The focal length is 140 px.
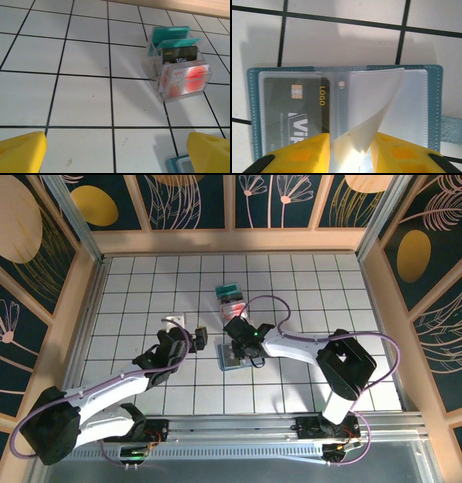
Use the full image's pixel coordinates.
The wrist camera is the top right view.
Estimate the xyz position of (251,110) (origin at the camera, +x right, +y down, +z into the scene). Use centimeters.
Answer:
(-8.5, 2.0, 12.5)

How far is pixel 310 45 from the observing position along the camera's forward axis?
0.12m

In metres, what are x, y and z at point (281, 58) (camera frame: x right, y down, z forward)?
(-0.057, -0.026, 0.124)

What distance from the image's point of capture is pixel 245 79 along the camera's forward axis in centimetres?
12.8

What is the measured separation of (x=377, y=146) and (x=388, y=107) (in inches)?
1.85

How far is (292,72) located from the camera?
0.11 meters

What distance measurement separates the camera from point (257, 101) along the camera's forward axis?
12.1 centimetres

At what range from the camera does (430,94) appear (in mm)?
110

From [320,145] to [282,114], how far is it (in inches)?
2.41

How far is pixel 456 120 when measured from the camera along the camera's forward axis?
114 mm

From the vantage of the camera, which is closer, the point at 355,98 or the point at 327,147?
the point at 327,147

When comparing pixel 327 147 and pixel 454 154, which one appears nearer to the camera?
pixel 327 147

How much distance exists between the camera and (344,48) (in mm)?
118

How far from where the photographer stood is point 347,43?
11.8cm

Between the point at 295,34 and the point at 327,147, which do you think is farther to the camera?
the point at 295,34

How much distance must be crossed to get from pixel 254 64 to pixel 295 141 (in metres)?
0.08
